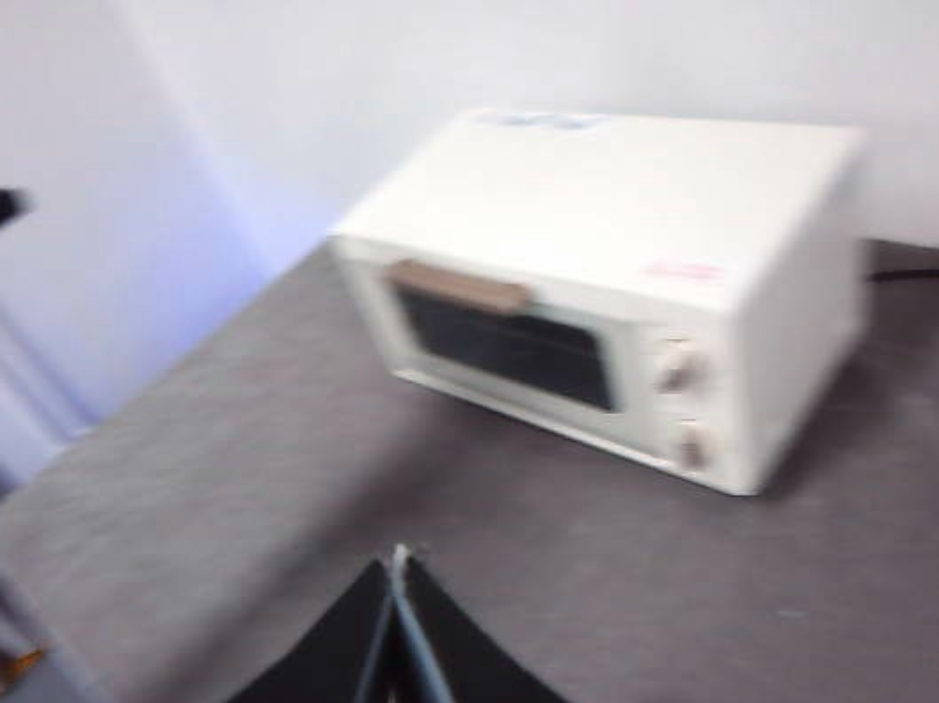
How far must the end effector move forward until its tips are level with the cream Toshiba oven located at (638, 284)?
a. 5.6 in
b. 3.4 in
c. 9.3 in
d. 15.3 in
d
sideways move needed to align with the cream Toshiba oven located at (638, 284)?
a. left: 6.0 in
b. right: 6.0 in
b
